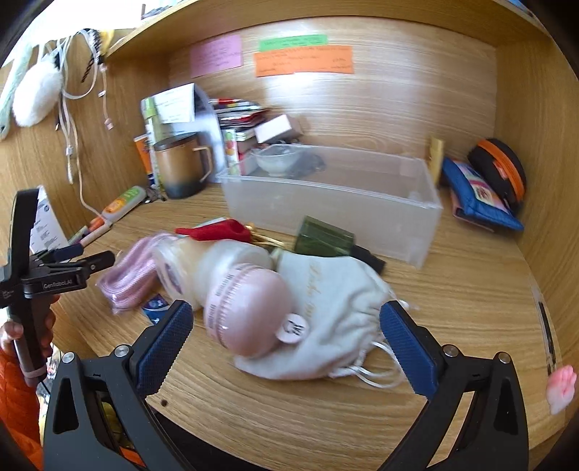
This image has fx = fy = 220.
> quick one: does the blue pouch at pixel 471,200 move right or left to get to the brown mug?
left
> From the pink round gadget at pixel 248,306 to the brown mug at pixel 184,177: what is the 3D move in camera-relative left/right, up/down and forward/back? [cm] Round it.
17 centimeters to the left; 16 centimeters up; 25 centimeters forward
> Can you tell me if the pink round gadget is too wide for a gripper that opens to 2 centimeters?
yes
> quick one: in the image, would the blue pouch go down or up to get to the pink round gadget?
down
> Looking at the pink round gadget, would the blue pouch have to come closer to the camera or go farther from it to end up there?
closer
